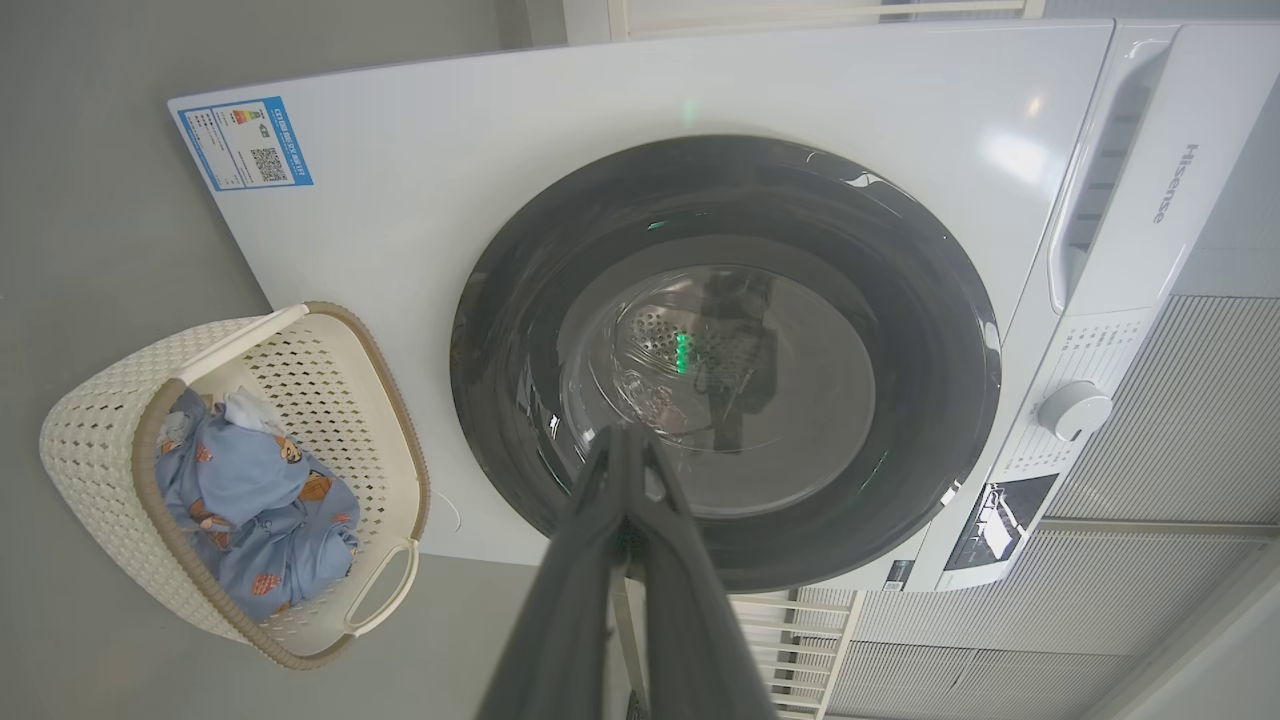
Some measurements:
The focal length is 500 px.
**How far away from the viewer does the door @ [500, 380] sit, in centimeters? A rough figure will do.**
43 cm from the camera.

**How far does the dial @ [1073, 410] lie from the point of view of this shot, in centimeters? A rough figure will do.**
The depth is 40 cm.

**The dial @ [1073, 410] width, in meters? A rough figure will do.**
Best guess: 0.05 m.

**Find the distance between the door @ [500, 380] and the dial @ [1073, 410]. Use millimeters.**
Roughly 482 mm.

